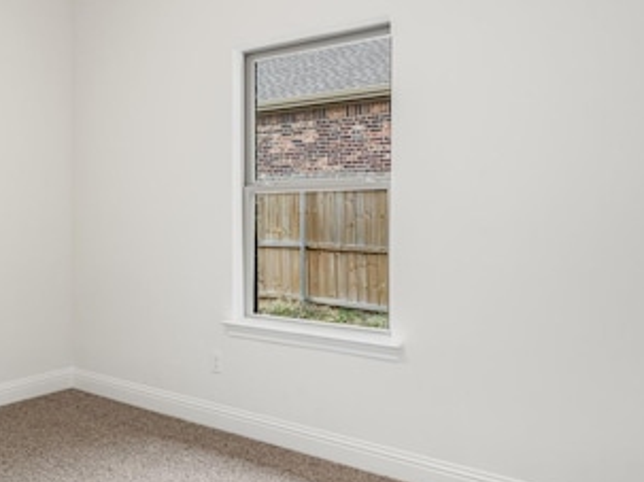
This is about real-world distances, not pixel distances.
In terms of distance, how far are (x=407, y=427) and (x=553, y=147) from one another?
1.30 metres

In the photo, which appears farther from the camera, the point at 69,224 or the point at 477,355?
the point at 69,224

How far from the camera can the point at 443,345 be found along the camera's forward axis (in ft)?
9.54

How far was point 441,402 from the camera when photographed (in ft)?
9.59

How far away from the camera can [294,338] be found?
10.8 feet

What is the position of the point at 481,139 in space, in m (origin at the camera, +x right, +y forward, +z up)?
(0.61, 2.79, 0.41)

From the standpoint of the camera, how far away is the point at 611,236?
2.57 metres

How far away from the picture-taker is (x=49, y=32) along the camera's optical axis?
12.9 ft

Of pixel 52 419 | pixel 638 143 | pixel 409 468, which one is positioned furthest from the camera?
pixel 52 419

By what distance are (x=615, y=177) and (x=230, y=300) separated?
187cm

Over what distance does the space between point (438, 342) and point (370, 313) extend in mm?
471

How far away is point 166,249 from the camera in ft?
12.2

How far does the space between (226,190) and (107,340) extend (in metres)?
1.32

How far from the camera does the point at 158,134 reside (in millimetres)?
3706

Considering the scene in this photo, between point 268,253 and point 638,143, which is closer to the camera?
point 638,143

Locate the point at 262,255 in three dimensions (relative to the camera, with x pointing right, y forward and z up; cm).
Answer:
(-34, 360, -8)

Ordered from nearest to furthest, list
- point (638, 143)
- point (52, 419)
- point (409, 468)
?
point (638, 143) → point (409, 468) → point (52, 419)

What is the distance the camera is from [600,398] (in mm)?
2622

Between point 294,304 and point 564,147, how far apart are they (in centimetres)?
153

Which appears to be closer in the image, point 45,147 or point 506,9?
point 506,9

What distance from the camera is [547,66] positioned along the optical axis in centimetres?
264

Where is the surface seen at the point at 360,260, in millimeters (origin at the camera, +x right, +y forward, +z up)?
(165, 3311, -86)

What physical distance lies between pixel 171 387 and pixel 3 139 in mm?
1771
